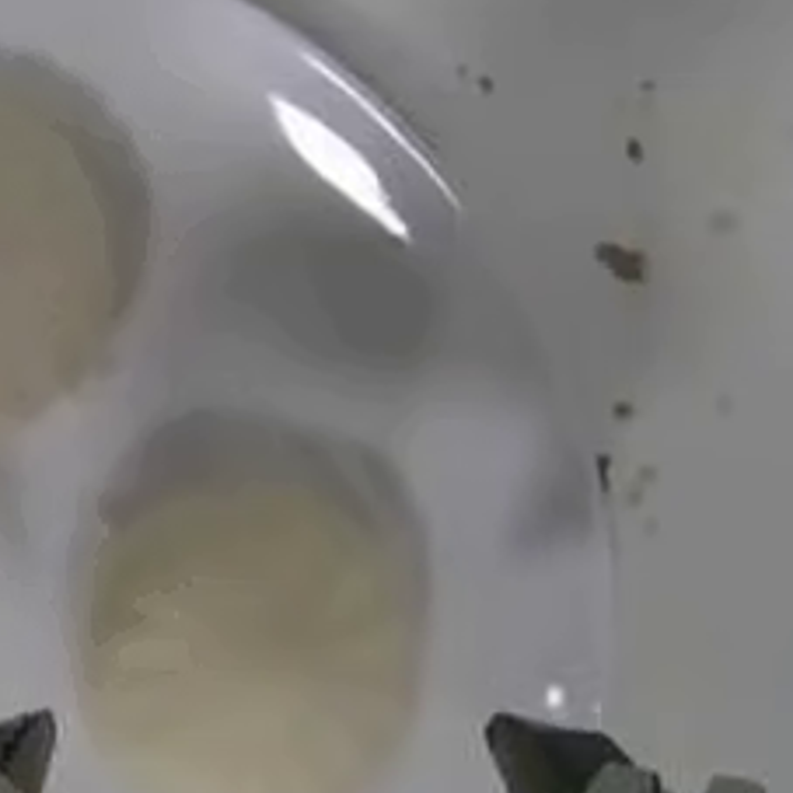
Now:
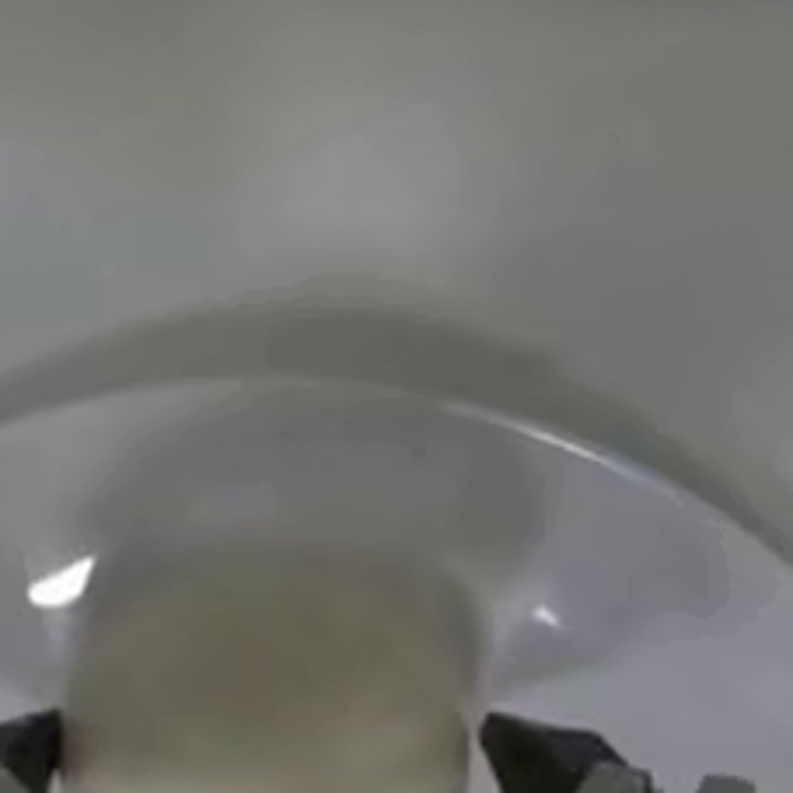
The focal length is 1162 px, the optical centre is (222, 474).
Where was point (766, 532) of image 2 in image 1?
[415, 131]
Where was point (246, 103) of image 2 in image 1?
out of view
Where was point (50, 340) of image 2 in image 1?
out of view
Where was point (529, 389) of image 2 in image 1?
out of view
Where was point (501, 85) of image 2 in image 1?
out of view
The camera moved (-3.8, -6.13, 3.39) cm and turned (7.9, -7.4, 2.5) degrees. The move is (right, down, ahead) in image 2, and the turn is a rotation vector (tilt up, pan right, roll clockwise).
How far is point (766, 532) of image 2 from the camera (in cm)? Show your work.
In image 1: (415, 131)
Lens distortion: small
Without the rotation = (415, 131) rotated by (-7.9, 7.4, -2.5) degrees = (553, 281)
Shift in y = 281 − 532 = -251 px
Pixels from centre = 281 − 474 = -193 px
Depth = (focal length × move down − pixels from centre × move ahead) ÷ shift = (1162 × (-6.13) − (-193) × 3.39) ÷ (-251) = (-7123.06 − (-654.27)) ÷ (-251) = -6468.79 ÷ (-251) = 25.8 cm
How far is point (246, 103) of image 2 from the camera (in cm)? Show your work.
In image 1: out of view, so can't triangulate
Estimated depth ≈ 26.1 cm
